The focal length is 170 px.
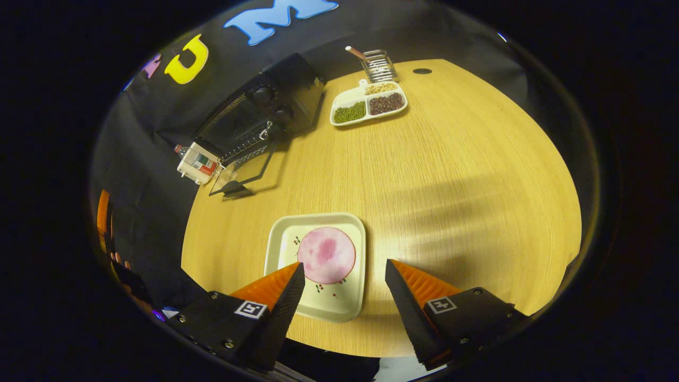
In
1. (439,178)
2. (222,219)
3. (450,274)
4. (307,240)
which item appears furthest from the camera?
(222,219)

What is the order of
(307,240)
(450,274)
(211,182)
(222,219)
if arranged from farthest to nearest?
(211,182), (222,219), (307,240), (450,274)

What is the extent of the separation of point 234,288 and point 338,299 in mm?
243

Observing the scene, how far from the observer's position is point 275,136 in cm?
33.1

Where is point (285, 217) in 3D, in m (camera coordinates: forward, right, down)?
(0.242, -0.083, 0.039)

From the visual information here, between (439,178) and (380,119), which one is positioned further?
(380,119)

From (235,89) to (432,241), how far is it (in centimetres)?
41.3

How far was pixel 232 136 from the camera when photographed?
0.394m

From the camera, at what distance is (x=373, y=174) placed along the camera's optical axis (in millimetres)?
224

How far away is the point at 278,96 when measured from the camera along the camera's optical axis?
249 millimetres

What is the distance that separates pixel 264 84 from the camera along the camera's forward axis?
21.5cm

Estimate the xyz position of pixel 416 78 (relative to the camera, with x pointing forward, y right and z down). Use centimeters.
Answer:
(28.9, 18.2, -31.9)

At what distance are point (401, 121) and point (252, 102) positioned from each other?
0.906 ft

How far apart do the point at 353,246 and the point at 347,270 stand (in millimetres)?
33

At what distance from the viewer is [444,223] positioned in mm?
153

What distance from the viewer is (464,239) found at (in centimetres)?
13.5

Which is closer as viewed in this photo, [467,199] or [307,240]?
[467,199]

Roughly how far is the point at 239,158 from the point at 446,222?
0.455m

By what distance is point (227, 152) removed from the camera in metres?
0.374

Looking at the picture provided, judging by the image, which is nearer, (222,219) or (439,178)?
(439,178)

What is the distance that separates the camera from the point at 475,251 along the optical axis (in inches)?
4.87

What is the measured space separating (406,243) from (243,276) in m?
0.292

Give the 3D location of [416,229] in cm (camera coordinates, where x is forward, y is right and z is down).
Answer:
(16.5, 8.0, 4.2)
